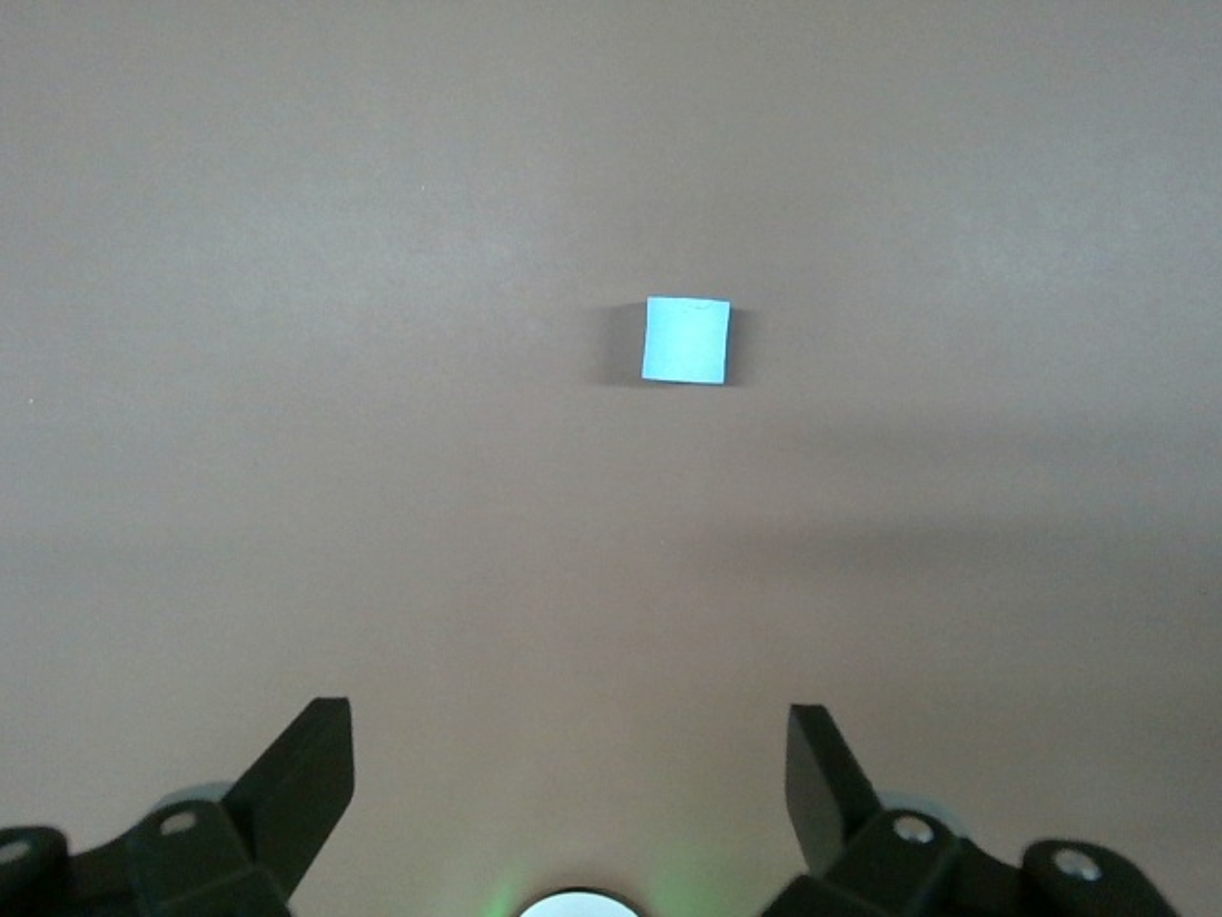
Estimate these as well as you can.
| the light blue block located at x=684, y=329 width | 6 cm |
